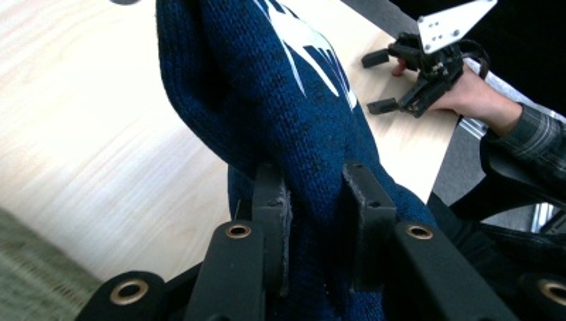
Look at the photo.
**Depth check: which is nearer the camera, the point at 245,263 or the point at 347,174?**
point at 245,263

**is the point at 555,24 closer than 200 cm to the camera**
yep

**Please determine whether the point at 197,217 is closer to the camera than the point at 345,180.**
nope

**Checking: how far is the point at 460,188 from my camera right now? (in cm) Number only.**
127.7

**How far away from the viewer does the point at 211,225 sit? (in cm) Number only.**
34.1

